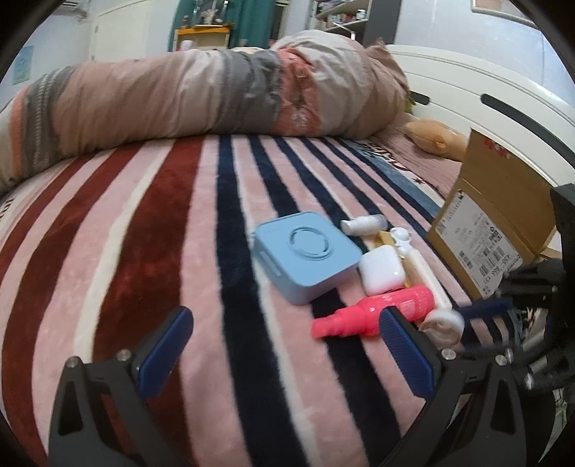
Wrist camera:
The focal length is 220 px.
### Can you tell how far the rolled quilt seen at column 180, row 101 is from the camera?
approximately 36.3 cm

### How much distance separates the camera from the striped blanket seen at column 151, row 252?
approximately 18.6 cm

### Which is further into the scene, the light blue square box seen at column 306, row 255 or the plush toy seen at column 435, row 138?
the plush toy

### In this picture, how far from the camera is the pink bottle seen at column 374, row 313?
approximately 15.2 cm

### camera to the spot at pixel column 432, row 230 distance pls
approximately 27.7 cm

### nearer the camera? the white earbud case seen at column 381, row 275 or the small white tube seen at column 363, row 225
the white earbud case

